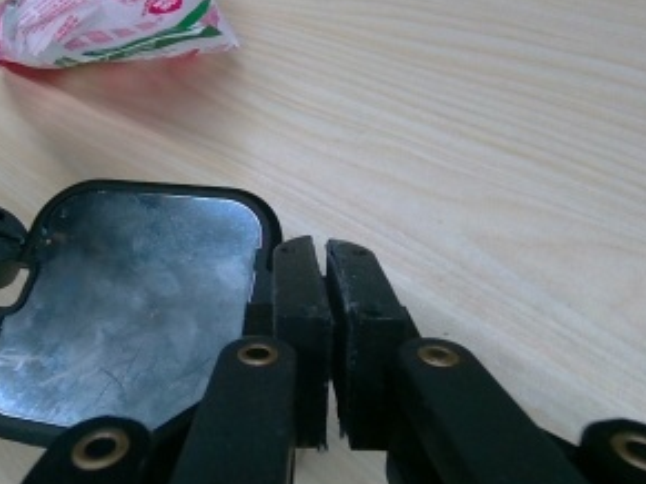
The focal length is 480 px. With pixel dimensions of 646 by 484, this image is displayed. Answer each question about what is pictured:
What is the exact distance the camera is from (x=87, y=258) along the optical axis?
115 millimetres

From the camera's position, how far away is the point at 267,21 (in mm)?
308

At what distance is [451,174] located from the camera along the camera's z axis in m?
0.23

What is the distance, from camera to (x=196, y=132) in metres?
0.27

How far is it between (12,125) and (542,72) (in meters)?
0.31

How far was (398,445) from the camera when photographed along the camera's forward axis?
0.251ft

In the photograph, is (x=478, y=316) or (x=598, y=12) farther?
(x=598, y=12)

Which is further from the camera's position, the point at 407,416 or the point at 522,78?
the point at 522,78

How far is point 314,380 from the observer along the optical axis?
0.08m

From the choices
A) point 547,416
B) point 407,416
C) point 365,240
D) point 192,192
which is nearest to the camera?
point 407,416

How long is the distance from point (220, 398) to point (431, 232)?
17.3 centimetres

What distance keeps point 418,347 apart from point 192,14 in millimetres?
223

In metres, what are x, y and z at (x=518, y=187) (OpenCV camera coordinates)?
(0.087, -0.024, 0.227)

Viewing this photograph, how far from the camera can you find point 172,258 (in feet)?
0.35

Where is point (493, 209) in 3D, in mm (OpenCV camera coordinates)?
(75, -14, 223)

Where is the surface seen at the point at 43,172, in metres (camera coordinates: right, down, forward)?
(-0.165, -0.041, 0.269)

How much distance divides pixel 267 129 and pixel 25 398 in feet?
0.61

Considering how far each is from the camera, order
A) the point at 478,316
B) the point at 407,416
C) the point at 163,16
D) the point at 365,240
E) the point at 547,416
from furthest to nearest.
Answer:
the point at 163,16 > the point at 365,240 > the point at 478,316 > the point at 547,416 > the point at 407,416

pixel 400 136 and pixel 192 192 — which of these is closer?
pixel 192 192

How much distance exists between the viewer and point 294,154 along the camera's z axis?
25.2 centimetres

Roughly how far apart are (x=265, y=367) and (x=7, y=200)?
0.863ft

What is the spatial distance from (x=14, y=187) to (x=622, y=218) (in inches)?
12.24

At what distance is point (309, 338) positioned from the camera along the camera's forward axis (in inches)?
3.08
